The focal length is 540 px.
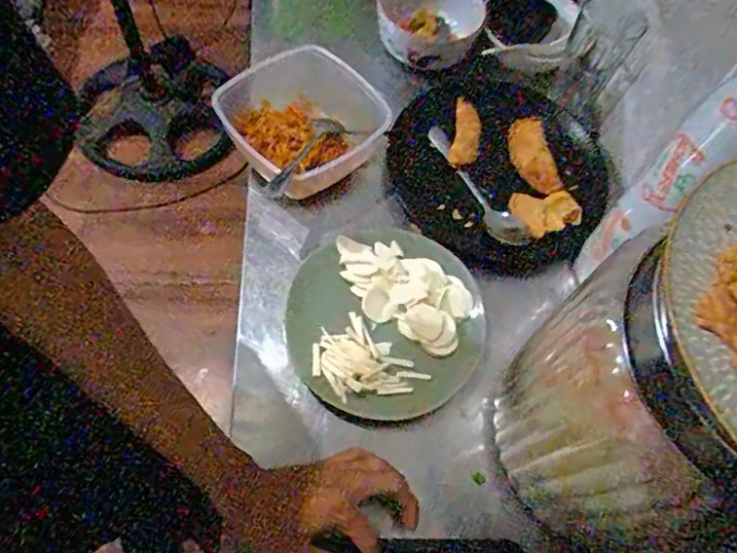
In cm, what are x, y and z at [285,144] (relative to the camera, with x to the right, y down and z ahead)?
(-9.7, -15.4, 63.6)

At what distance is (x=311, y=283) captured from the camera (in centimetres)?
59.0

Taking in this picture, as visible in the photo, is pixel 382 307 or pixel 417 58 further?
pixel 417 58

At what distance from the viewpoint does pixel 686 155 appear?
433 mm

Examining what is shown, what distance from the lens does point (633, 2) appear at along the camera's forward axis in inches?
26.04

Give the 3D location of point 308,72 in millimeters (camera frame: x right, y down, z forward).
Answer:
(-75, -255, 679)

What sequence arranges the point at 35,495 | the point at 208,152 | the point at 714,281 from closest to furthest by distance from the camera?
the point at 714,281 → the point at 35,495 → the point at 208,152

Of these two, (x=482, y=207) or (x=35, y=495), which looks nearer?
(x=35, y=495)

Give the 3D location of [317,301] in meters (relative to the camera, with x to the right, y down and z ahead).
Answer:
(-0.054, 0.027, 0.581)

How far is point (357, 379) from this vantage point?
0.530 m

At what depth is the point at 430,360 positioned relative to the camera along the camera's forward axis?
54.8cm

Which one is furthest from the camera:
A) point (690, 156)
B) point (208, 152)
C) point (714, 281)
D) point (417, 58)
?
point (417, 58)

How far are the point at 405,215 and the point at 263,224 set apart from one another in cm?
16.7

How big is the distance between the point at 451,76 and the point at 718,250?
510 mm

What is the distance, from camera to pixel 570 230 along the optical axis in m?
0.613

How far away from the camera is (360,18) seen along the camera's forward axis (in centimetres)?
81.4

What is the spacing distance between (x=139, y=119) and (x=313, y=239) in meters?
0.235

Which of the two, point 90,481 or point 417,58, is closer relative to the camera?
point 90,481

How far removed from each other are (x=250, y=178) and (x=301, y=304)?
162 mm

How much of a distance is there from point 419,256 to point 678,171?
262 millimetres

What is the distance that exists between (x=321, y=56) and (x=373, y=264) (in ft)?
0.874

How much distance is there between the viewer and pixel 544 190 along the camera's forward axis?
2.148 feet

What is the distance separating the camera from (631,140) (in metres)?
0.691
